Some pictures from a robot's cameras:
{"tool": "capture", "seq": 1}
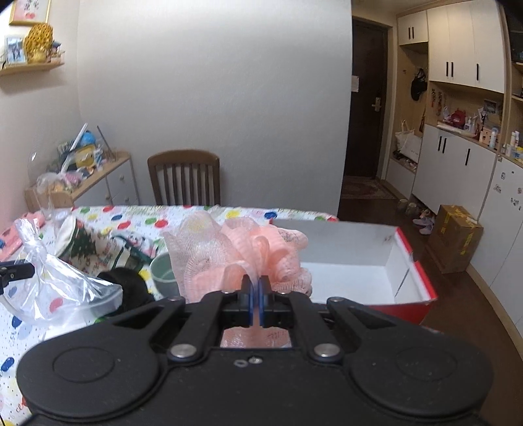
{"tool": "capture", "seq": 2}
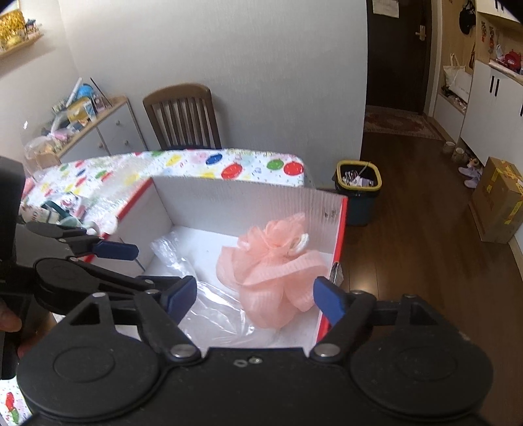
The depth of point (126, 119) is 117.3cm.
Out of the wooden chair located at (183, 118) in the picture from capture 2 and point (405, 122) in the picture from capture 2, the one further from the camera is point (405, 122) in the picture from capture 2.
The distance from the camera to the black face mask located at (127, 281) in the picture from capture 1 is 33.8cm.
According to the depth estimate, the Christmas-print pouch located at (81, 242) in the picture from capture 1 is 36.5cm from the camera.
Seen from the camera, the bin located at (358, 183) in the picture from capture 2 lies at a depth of 118.1cm.
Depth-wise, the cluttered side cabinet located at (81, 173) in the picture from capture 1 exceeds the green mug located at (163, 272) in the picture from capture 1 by 48.3cm.
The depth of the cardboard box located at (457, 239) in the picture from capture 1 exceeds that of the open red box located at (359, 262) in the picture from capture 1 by 76.8cm.
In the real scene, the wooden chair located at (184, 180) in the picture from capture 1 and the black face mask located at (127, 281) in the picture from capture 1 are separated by 110.8cm, point to point.
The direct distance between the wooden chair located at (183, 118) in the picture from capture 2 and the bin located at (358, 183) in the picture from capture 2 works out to 99.7cm.
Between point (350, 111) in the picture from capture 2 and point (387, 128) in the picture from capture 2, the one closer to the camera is point (350, 111) in the picture from capture 2.
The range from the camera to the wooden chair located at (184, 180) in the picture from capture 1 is 137.0cm.
